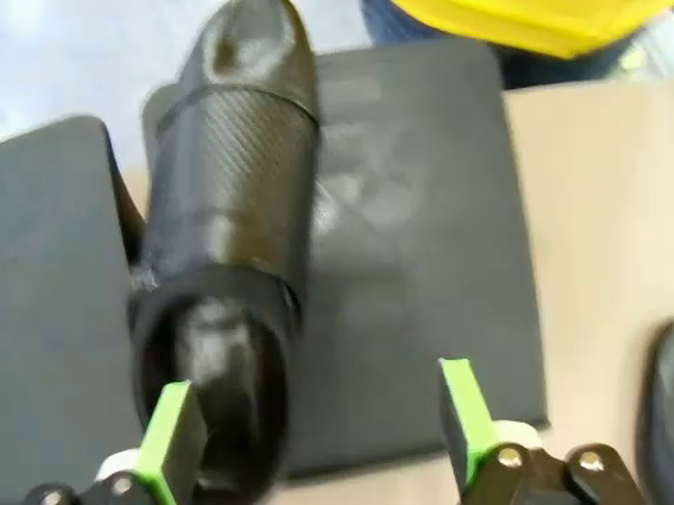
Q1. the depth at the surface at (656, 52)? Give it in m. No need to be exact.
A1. 1.35

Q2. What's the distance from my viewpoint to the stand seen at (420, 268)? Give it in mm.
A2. 283

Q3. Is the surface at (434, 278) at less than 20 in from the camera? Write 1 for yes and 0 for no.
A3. 1

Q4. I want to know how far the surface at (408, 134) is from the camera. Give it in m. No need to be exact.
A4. 0.28

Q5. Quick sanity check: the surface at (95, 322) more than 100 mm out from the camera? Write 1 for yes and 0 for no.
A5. 1

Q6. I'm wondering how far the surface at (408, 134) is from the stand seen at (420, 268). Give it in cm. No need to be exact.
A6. 8

